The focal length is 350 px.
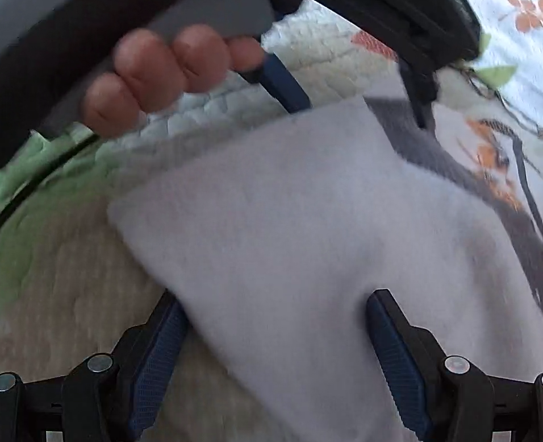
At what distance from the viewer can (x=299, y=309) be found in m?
0.114

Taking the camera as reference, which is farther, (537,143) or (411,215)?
(537,143)

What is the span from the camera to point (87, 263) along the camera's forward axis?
0.112m

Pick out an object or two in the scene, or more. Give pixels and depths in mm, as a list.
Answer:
- garment (310,238): 127 mm

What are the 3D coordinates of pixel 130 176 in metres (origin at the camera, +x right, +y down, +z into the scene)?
(-0.062, -0.019, 0.143)

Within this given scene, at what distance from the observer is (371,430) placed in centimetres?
9.7

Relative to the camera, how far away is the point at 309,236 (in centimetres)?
12.8

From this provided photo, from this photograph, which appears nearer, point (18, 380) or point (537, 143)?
point (18, 380)

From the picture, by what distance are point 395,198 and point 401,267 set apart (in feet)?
0.107

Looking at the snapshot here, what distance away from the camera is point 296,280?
0.119 meters

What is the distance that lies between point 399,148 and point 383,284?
0.075 meters

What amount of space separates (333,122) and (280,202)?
0.180ft

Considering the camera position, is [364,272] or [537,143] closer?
[364,272]

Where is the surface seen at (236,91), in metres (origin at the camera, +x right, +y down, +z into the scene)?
(-0.023, -0.082, 0.211)

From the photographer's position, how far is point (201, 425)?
9.1 cm

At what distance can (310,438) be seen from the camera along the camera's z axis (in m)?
0.095

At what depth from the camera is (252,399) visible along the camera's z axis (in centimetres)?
9.9

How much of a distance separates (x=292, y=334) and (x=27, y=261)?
0.098 meters
